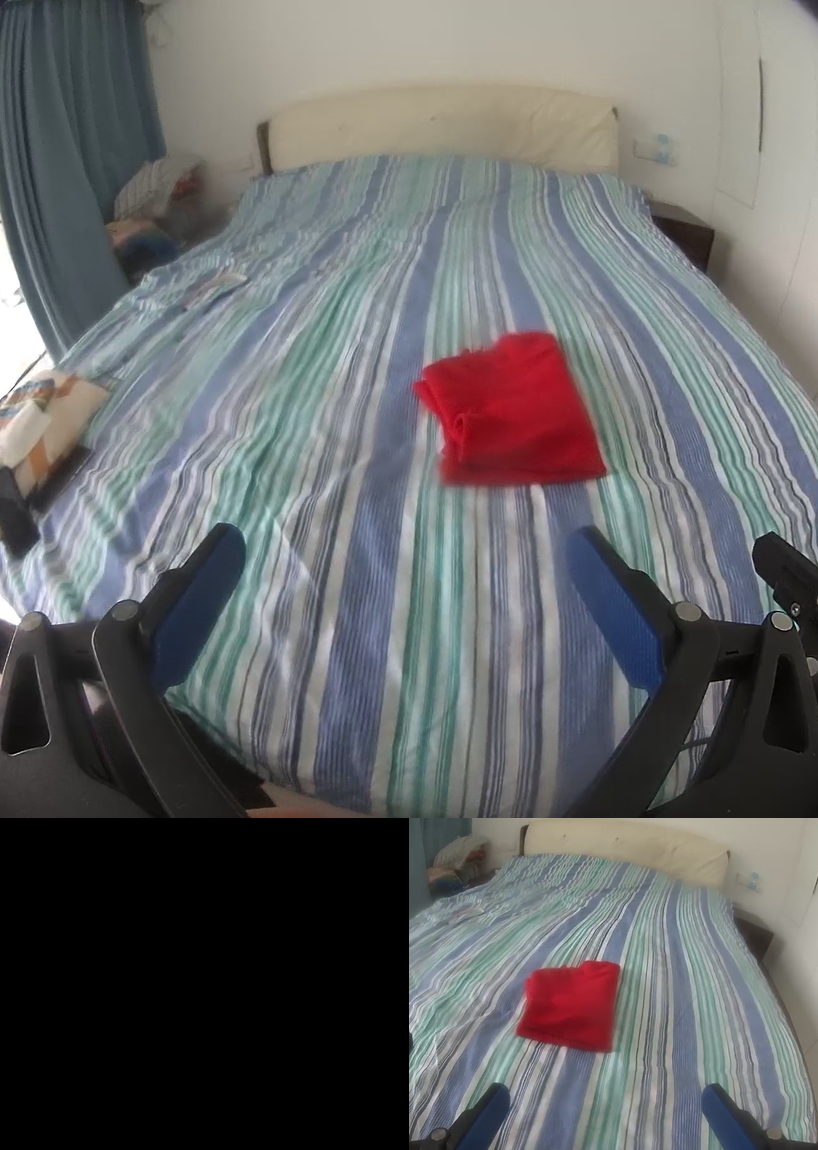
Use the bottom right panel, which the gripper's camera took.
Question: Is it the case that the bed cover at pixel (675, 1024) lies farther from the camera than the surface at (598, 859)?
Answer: no

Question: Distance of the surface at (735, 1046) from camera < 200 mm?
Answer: no

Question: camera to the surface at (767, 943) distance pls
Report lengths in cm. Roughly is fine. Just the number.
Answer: 140

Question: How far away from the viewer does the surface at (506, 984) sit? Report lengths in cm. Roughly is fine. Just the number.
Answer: 52

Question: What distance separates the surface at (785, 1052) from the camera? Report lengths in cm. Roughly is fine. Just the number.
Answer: 42

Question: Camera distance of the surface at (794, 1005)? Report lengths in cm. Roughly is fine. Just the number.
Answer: 120

